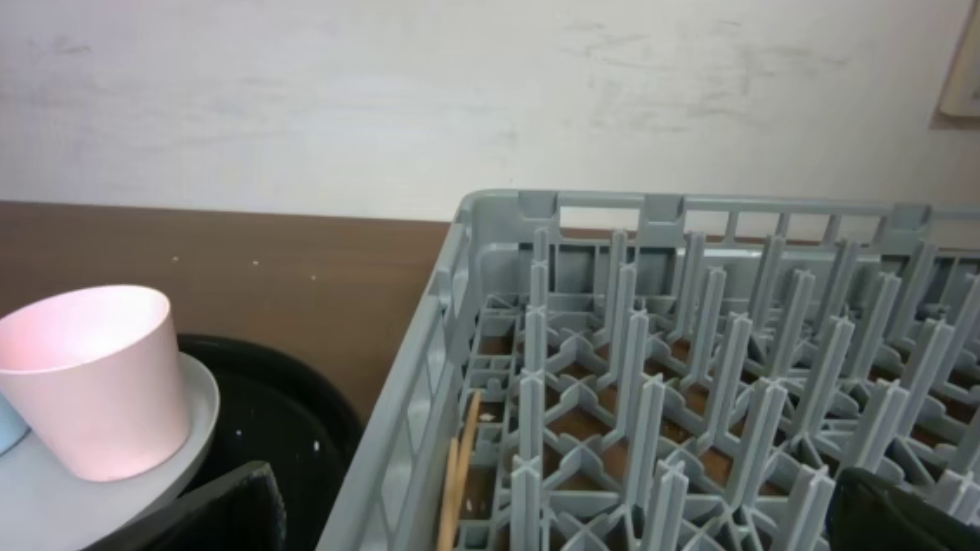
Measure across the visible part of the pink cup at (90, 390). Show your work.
Physical size ≈ 10.1 cm
Edges: (74, 291), (105, 480)
Apparent size = √((105 - 74)² + (480 - 291)²) = 192 px
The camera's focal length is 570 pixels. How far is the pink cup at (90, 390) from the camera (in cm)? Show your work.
Distance = focal length · physical size / apparent size = 570 · 10.1 / 192 = 30.0 cm
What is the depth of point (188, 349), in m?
0.382
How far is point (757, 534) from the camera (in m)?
0.278
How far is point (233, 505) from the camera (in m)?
0.081
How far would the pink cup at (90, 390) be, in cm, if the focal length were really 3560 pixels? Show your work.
Distance = focal length · physical size / apparent size = 3560 · 10.1 / 192 = 187.3 cm
